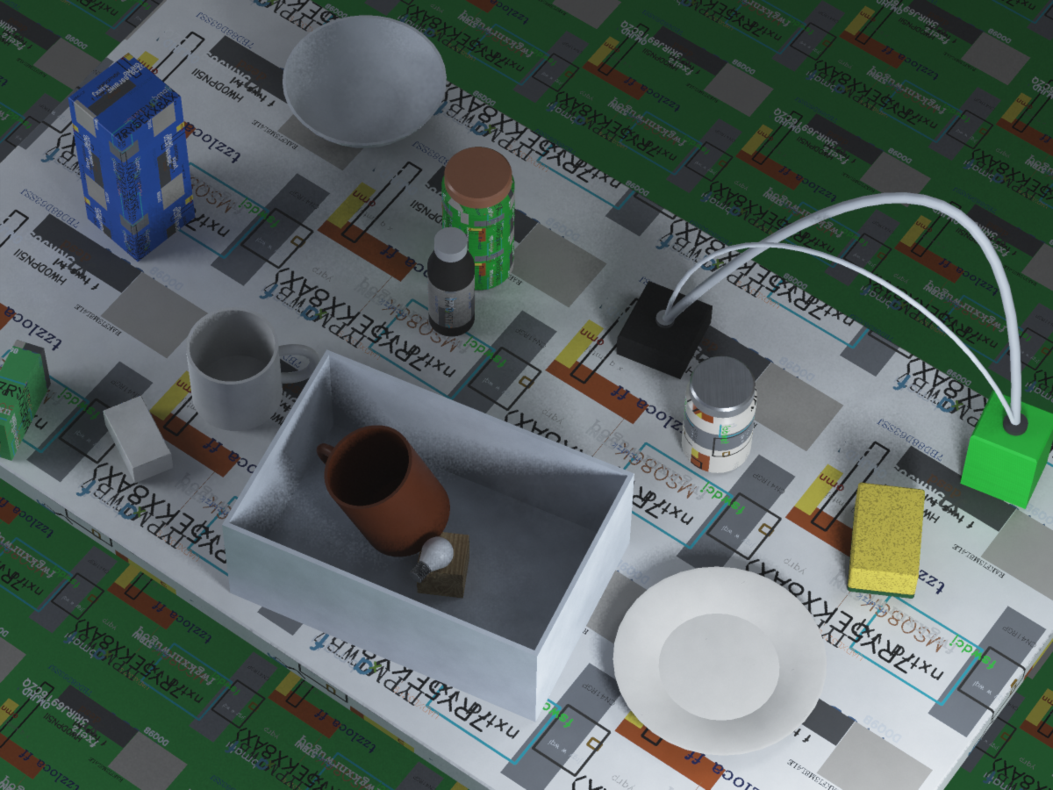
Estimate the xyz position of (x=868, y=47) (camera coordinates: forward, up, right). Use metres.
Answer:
(4.628, 0.451, 0.444)

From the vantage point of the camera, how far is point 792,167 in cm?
452.3

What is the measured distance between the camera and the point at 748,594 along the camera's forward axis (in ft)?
10.37

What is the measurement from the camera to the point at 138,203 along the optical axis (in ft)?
10.80

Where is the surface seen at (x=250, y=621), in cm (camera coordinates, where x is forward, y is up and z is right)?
(315.5, -20.0, -24.5)

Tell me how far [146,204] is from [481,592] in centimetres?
49.1

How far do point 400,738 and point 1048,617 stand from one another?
58.5 centimetres

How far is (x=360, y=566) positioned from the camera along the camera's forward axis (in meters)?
3.18

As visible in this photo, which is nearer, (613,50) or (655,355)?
(655,355)

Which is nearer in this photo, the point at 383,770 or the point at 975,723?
the point at 975,723

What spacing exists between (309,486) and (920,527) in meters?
0.55

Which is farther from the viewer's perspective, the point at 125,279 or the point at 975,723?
the point at 125,279

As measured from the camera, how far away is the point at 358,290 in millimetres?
3347

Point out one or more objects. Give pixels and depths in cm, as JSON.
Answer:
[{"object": "bowl", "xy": [364, 81], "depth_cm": 347.4}, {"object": "box", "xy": [138, 439], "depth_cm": 322.6}]

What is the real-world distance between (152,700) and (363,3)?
3.443ft

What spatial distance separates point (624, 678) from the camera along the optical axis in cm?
311.0

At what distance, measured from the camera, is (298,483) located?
3227mm

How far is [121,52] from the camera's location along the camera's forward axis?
3496 millimetres
